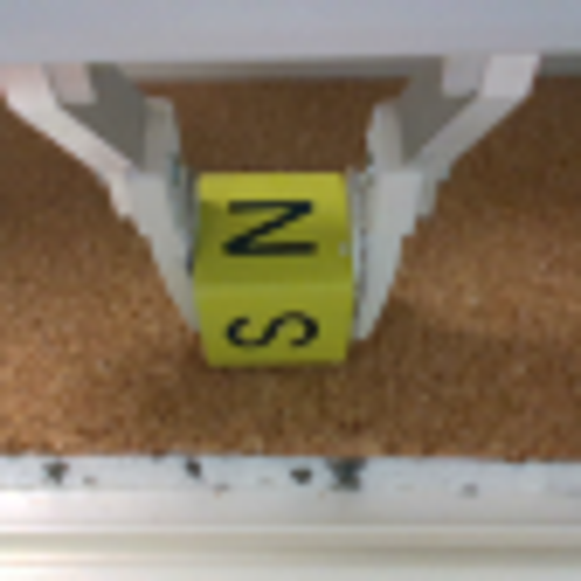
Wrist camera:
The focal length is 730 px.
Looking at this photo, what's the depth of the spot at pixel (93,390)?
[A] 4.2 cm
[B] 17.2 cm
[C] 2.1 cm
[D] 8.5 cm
B
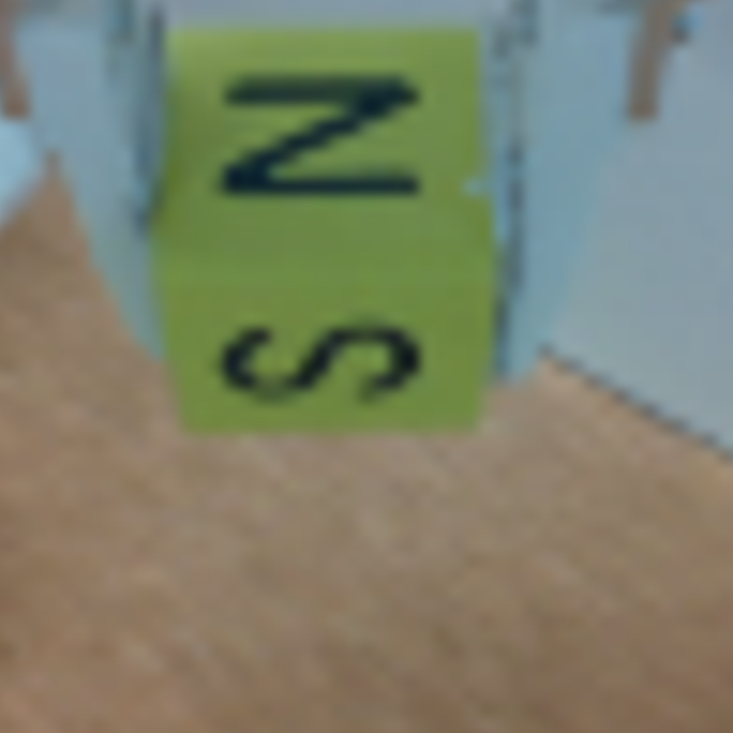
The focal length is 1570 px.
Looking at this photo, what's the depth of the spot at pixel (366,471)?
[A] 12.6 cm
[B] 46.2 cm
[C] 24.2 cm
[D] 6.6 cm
B
